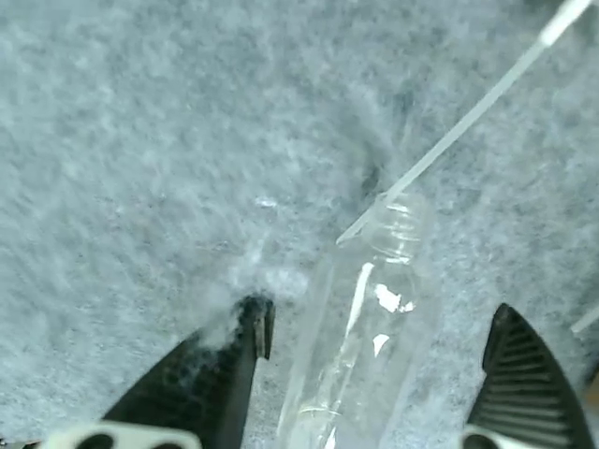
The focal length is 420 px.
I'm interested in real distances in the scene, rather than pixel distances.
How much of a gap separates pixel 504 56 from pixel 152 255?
0.134 meters

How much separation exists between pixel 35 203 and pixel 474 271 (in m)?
0.158

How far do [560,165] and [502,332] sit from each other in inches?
2.54

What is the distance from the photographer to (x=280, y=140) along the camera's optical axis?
13.6 centimetres

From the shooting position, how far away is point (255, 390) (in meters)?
0.182

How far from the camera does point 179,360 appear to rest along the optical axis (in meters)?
0.093

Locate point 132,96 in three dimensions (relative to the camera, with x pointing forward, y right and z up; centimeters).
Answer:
(13.2, -5.6, 4.0)

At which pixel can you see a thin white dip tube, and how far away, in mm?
(469,117), 130 mm

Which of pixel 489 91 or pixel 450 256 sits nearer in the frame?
pixel 489 91

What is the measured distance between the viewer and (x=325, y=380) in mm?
169

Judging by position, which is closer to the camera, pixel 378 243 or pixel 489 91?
pixel 489 91

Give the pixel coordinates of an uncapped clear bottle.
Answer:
[363, 324]

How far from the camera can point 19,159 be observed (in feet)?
0.467

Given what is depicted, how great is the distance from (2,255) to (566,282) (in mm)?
209

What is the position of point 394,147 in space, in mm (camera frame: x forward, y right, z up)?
(135, 27, 25)

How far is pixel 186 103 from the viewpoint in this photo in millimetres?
133

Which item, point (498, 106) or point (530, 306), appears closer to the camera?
point (498, 106)

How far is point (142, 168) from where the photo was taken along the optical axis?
0.142 m

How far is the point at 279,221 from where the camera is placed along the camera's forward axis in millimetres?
149
